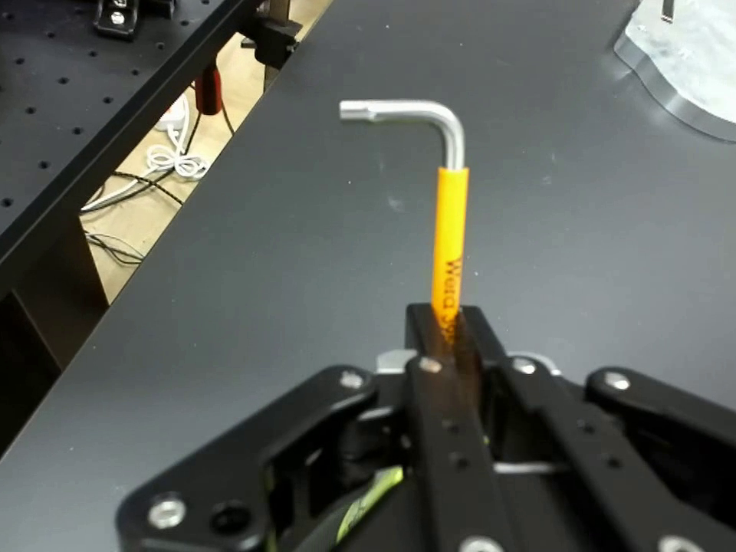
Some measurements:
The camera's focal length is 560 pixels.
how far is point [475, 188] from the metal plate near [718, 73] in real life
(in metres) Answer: 0.289 metres.
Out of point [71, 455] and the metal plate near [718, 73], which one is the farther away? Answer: The metal plate near [718, 73].
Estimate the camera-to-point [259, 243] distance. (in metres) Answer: 0.349 metres.
